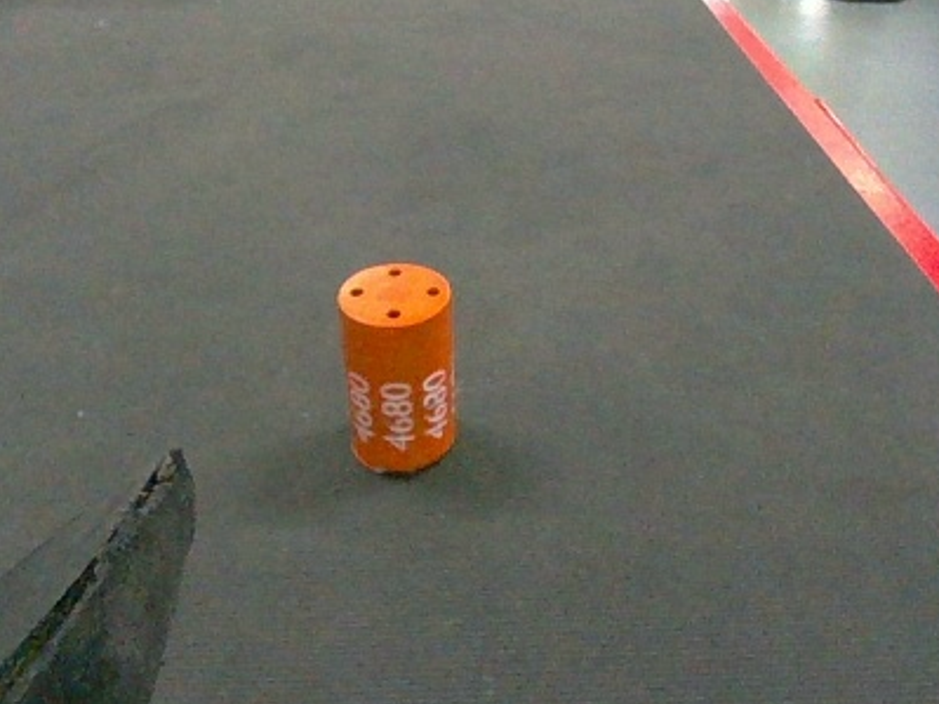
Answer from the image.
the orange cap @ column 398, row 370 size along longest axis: 9 centimeters.
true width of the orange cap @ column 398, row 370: 4 centimeters.
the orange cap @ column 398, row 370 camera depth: 37 centimeters.
